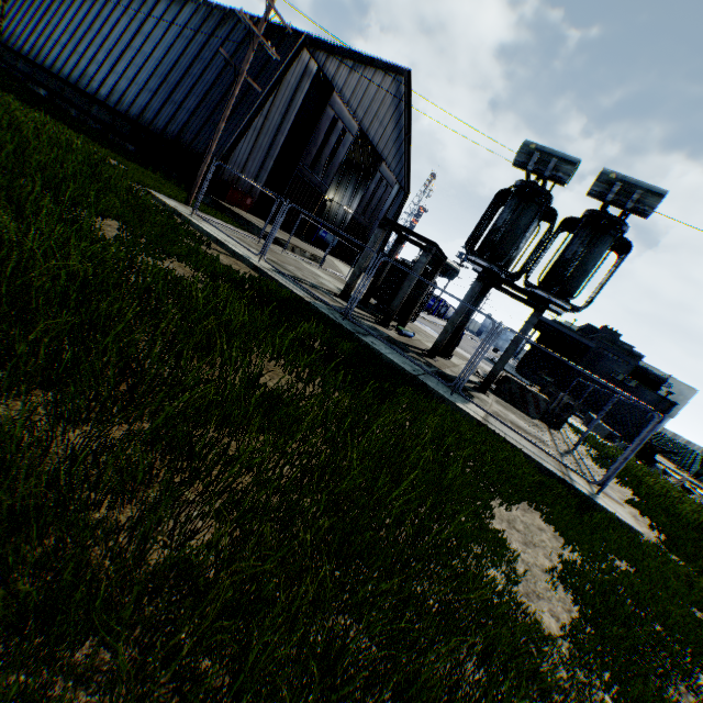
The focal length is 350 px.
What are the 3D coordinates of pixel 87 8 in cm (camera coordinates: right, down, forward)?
(-2182, -2835, 2903)

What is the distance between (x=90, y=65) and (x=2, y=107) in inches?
979

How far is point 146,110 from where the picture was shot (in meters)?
24.2

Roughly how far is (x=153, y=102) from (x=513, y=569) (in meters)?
32.1

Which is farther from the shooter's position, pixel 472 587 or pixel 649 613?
pixel 649 613

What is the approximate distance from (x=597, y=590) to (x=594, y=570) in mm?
381

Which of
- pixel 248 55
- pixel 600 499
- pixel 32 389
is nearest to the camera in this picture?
pixel 32 389

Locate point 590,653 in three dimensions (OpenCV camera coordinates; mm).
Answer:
(2112, 2666, 3107)

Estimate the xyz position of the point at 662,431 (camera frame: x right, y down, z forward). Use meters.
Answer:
(51.74, 13.23, 58.41)

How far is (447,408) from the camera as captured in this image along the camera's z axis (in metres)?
7.71

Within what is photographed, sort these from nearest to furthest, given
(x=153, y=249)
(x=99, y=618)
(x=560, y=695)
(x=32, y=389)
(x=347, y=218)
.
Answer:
(x=99, y=618), (x=32, y=389), (x=560, y=695), (x=153, y=249), (x=347, y=218)

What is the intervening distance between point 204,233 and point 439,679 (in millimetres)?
12798

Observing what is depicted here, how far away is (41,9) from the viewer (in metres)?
31.3

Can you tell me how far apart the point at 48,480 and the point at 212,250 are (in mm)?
9450

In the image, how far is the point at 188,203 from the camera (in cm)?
1524

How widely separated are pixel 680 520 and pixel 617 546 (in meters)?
4.78

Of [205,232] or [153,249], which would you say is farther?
[205,232]

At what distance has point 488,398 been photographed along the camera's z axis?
1180cm

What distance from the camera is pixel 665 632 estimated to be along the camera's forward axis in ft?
12.0

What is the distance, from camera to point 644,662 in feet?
10.3

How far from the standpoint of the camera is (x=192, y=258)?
7445 millimetres

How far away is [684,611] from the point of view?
4.27 meters

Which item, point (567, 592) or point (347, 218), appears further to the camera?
point (347, 218)
